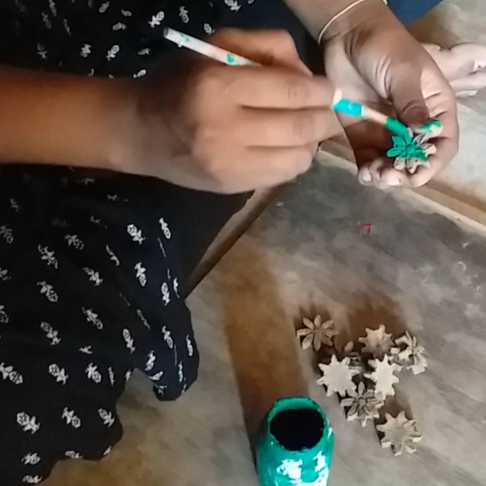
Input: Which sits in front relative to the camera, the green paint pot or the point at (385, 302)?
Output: The green paint pot is nearer the lens.
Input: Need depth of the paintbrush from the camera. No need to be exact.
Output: It's about 717 millimeters away.
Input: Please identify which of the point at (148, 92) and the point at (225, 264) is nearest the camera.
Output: The point at (148, 92), it seems.
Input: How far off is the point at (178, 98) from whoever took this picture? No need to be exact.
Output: Roughly 672 millimeters from the viewpoint.
